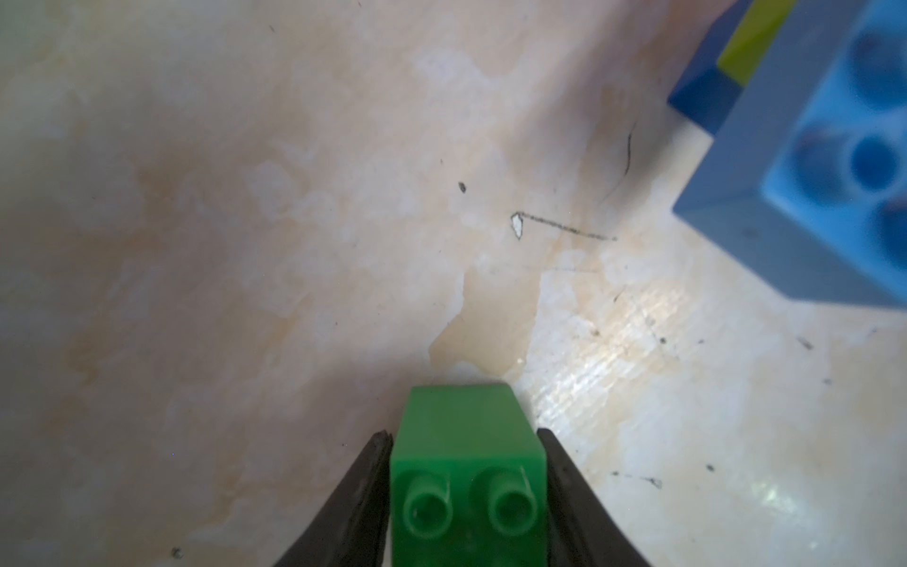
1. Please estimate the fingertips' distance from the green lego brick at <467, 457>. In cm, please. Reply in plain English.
Measured at the fingertips, my distance to the green lego brick at <467, 457> is 3.4 centimeters.
